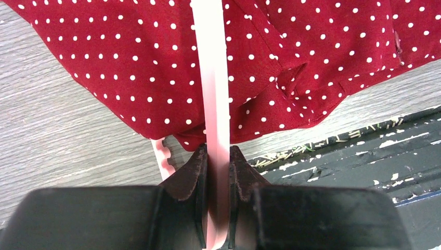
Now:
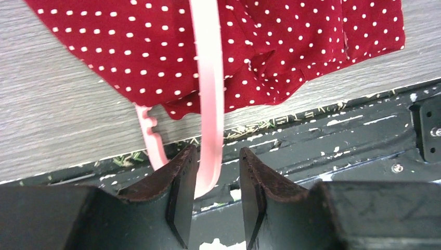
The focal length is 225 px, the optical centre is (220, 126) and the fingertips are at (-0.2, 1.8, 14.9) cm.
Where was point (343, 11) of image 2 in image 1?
[393, 6]
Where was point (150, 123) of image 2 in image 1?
[163, 155]
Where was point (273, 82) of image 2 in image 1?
[306, 100]
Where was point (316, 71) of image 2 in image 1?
[360, 83]
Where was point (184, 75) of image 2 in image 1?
[196, 100]
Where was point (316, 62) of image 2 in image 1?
[359, 73]
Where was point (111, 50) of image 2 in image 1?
[115, 76]
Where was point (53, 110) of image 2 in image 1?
[70, 145]
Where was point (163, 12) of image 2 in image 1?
[171, 31]
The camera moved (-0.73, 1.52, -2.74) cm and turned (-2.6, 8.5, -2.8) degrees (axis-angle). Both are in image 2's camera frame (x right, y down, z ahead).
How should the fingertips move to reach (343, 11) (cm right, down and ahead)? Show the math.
Same point in image 1: (393, 6)
Lens distortion: small
Corrected for the turn = (393, 6) rotated by (2.6, -8.5, 2.8) degrees = (353, 12)
Shift in x = 353 - 343 = 10 px
Pixels from centre = 353 - 220 = 133 px
Depth = (focal length * move right - pixels from centre * move ahead) / shift = (225 * (-0.73) - 133 * (-2.74)) / 10 = (-164.25 - (-364.42)) / 10 = 200.17 / 10 = 20.0 cm
Right of the camera ≈ 11.1 cm
Down from the camera ≈ -10.3 cm
Offset = (right, down, depth) - fingertips = (11.1, -10.3, 20.0) - (-0.2, 1.8, 14.9) = (11.3, -12.1, 5.1) cm
Between the fingers? no
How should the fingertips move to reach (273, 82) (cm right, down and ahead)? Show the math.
Same point in image 1: (306, 100)
Lens distortion: small
Corrected for the turn = (306, 100) rotated by (2.6, -8.5, 2.8) degrees = (271, 94)
Shift in y = 94 - 82 = 12 px
Pixels from centre = 94 - 126 = -32 px
Depth = (focal length * move down - pixels from centre * move ahead) / shift = (225 * 1.52 - (-32) * (-2.74)) / 12 = (342 - 87.68) / 12 = 254.32 / 12 = 21.2 cm
Right of the camera = (x - centre x) * depth / focal length = (273 - 220) * 21.2 / 225 = 5.0 cm
Down from the camera = (y - centre y) * depth / focal length = (82 - 126) * 21.2 / 225 = -4.1 cm
Offset = (right, down, depth) - fingertips = (5.0, -4.1, 21.2) - (-0.2, 1.8, 14.9) = (5.2, -5.9, 6.3) cm
Between the fingers? no
